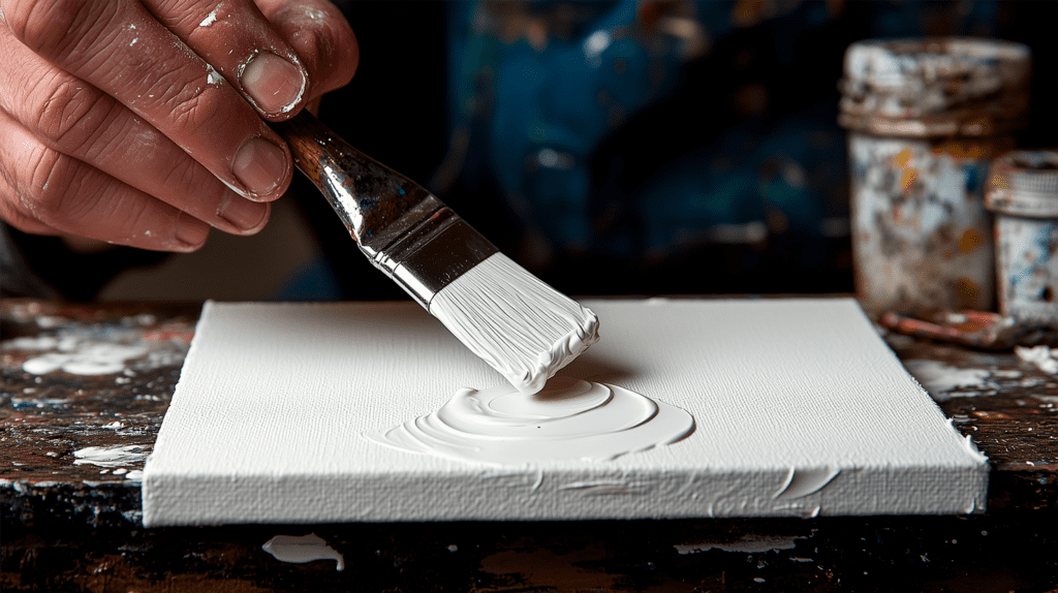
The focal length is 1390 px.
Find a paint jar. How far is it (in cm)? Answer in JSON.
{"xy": [928, 166], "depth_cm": 47.0}
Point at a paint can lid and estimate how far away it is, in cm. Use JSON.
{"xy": [934, 86], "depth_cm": 46.3}
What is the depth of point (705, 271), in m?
0.584
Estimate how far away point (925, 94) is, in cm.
46.4
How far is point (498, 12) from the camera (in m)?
0.553
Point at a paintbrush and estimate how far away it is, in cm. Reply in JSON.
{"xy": [444, 260], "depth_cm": 35.9}
